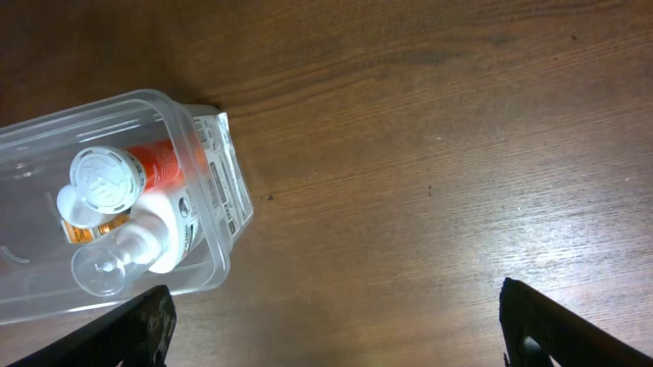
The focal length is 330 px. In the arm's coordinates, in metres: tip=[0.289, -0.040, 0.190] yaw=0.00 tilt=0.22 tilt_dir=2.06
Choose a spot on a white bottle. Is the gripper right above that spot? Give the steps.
White bottle: at (153, 241)
Where the gripper would land: (348, 168)
Offset right in the image ≈ -0.113 m
Offset up in the image ≈ -0.026 m
Image right, in the arm's axes = (cos(yaw), sin(yaw)) = (cos(0.00), sin(0.00)) = (1.000, 0.000)
Image up, in the arm's axes = (-sin(yaw), cos(yaw)) = (0.000, 1.000)
Move = offset right × image right + offset up × image up = -0.113 × (1.000, 0.000) + (-0.026) × (0.000, 1.000) = (-0.113, -0.026) m
Target = tip + move = (0.289, -0.040) + (-0.113, -0.026) = (0.176, -0.066) m
Distance to move = √((-0.113)² + (-0.026)²) = 0.116 m
Lined up (within 0.02 m)? 0.116 ≥ 0.02, so no
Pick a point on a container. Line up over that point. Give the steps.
Container: at (46, 251)
Where the gripper would land: (348, 168)
Offset right in the image ≈ -0.318 m
Offset up in the image ≈ -0.100 m
Image right, in the arm's axes = (cos(yaw), sin(yaw)) = (cos(0.00), sin(0.00)) = (1.000, 0.000)
Image up, in the arm's axes = (-sin(yaw), cos(yaw)) = (0.000, 1.000)
Move = offset right × image right + offset up × image up = -0.318 × (1.000, 0.000) + (-0.100) × (0.000, 1.000) = (-0.318, -0.100) m
Target = tip + move = (0.289, -0.040) + (-0.318, -0.100) = (-0.029, -0.140) m
Distance to move = √((-0.318)² + (-0.100)²) = 0.333 m
Lined up to begin with (within 0.02 m)? 0.333 ≥ 0.02, so no
